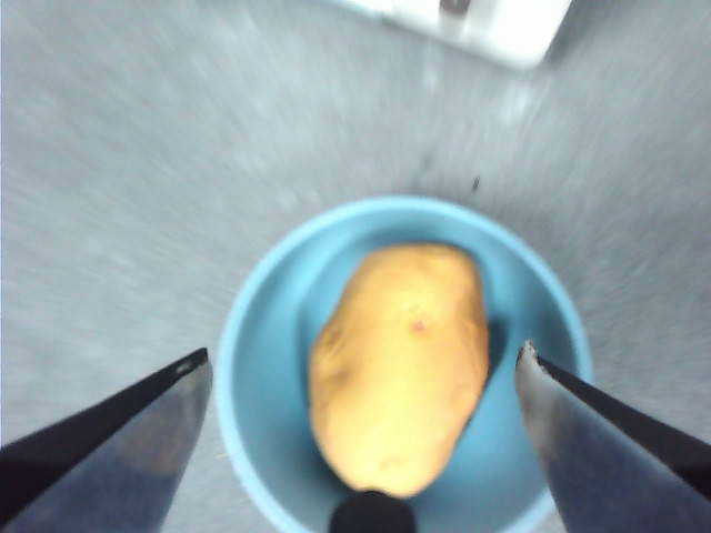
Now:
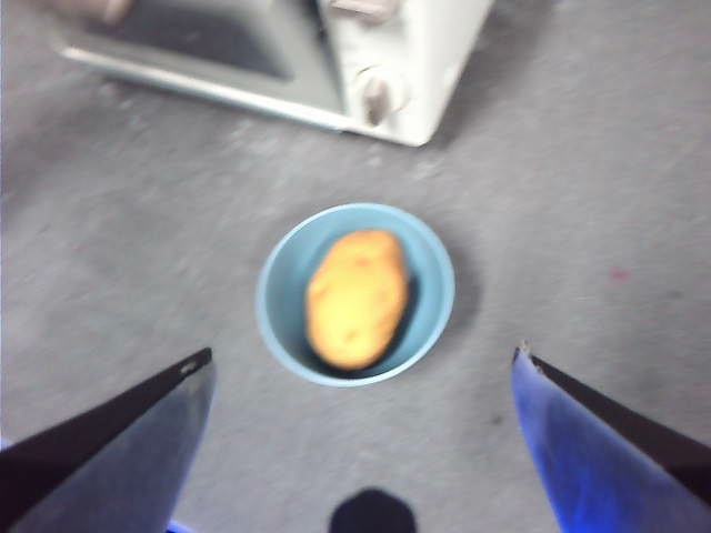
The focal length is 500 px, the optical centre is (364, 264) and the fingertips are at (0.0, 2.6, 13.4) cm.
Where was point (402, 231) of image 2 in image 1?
[478, 244]
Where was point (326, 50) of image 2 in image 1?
out of view
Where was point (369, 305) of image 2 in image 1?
[429, 415]
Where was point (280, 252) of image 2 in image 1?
[258, 287]
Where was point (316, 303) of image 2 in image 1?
[328, 393]
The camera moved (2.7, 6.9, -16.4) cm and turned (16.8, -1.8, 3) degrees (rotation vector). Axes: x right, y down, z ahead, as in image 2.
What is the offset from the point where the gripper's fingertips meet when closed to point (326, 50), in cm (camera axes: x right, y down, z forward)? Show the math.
Same point in image 1: out of view, so can't triangulate
Estimated depth ≈ 33.4 cm
Right of the camera = (x - centre x) × depth / focal length = (326 - 364) × 33.4 / 500 = -2.5 cm
Down from the camera = (y - centre y) × depth / focal length = (50 - 264) × 33.4 / 500 = -14.3 cm
Offset = (right, down, depth) - fingertips = (-2.5, -14.3, 33.4) - (0.0, 2.6, 13.4) = (-2.5, -16.9, 20.0) cm
Would closing now pinch that exact spot? no
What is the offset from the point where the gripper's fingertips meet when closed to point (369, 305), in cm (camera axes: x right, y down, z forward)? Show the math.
Same point in image 1: (429, 415)
Lens distortion: small
Corrected for the turn = (429, 415) rotated by (-16.8, 1.8, -3) degrees = (469, 593)
Disparity in y = 593 - 305 = 288 px
Pixels from centre = 593 - 264 = 329 px
Depth = (focal length × move down - pixels from centre × move ahead) / disparity = (500 × 6.9 - 329 × (-16.4)) / 288 = (3450 - (-5395.6)) / 288 = 8845.6 / 288 = 30.7 cm
Right of the camera = (x - centre x) × depth / focal length = (369 - 364) × 30.7 / 500 = 0.3 cm
Down from the camera = (y - centre y) × depth / focal length = (305 - 264) × 30.7 / 500 = 2.5 cm
Offset = (right, down, depth) - fingertips = (0.3, 2.5, 30.7) - (0.0, 2.6, 13.4) = (0.3, -0.1, 17.3) cm
Would closing now pinch that exact spot? no
